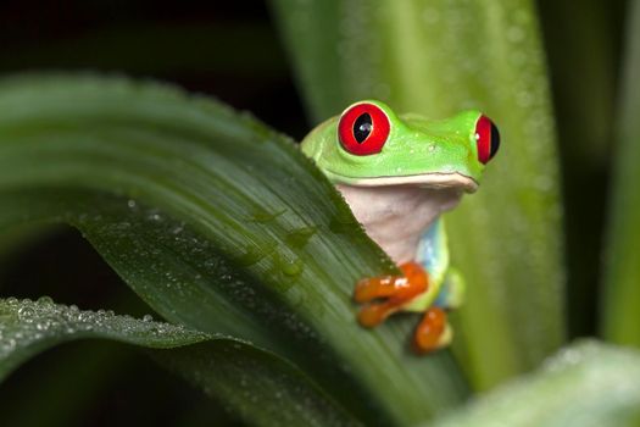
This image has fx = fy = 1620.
The frog near 406,201 is at a depth of 0.194 m.
